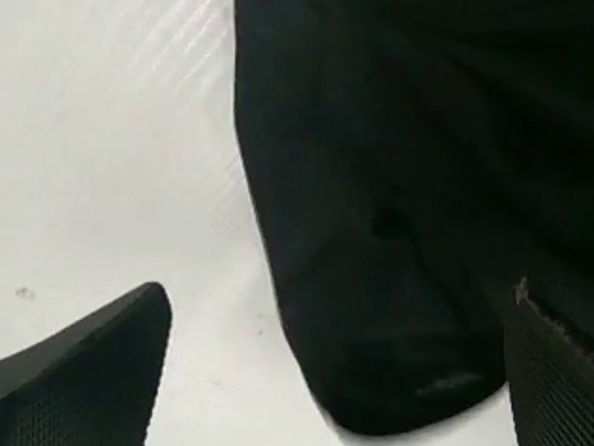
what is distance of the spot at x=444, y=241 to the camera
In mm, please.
I'd say 232 mm.
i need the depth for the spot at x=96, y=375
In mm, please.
Estimated at 114 mm.
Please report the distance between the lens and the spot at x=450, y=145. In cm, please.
I'd say 21.7 cm.
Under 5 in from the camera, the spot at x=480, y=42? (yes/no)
No
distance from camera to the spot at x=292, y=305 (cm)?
It's about 26.0 cm away.
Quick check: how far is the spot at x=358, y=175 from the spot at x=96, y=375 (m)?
approx 0.131 m
